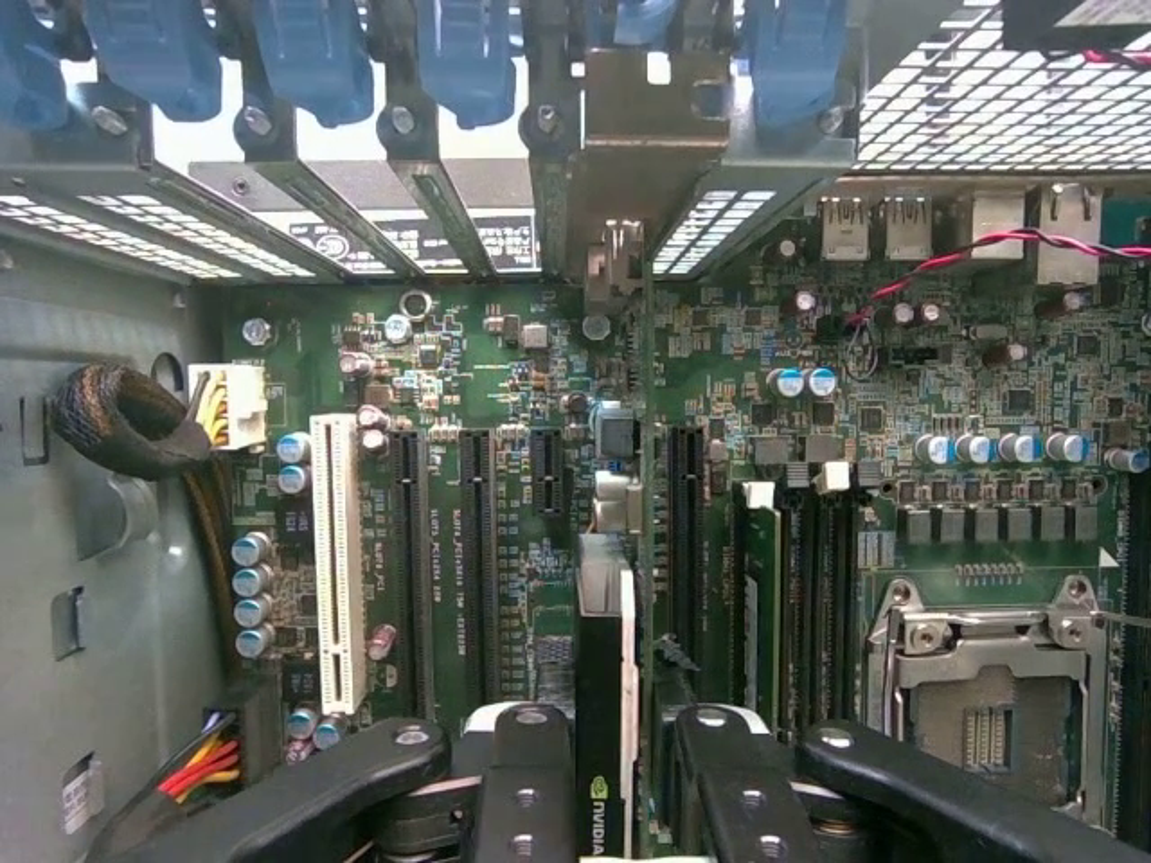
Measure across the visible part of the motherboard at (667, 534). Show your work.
Real size ≈ 27.2 cm
Opposite edges: (238, 559), (1131, 509)
Size in the image = √((1131 - 238)² + (559 - 509)²) = 894 px
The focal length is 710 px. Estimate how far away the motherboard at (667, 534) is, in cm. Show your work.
Distance = focal length × real size / size in the image = 710 × 27.2 / 894 = 21.6 cm
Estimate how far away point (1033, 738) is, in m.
0.22
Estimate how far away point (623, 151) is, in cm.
9.5
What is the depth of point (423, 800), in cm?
9.2
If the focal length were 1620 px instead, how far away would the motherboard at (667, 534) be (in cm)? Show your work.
Distance = focal length × real size / size in the image = 1620 × 27.2 / 894 = 49.3 cm
